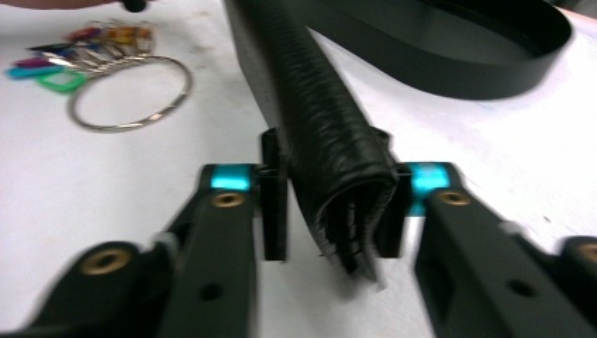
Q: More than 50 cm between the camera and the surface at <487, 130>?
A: No.
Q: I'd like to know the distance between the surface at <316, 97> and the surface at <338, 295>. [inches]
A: 3.4 in.
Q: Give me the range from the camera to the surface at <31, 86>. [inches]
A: 9.3 in.
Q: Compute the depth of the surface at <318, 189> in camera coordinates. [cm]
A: 7.9 cm.
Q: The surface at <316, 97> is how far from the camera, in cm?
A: 9.2 cm.
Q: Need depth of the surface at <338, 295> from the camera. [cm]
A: 13.2 cm.
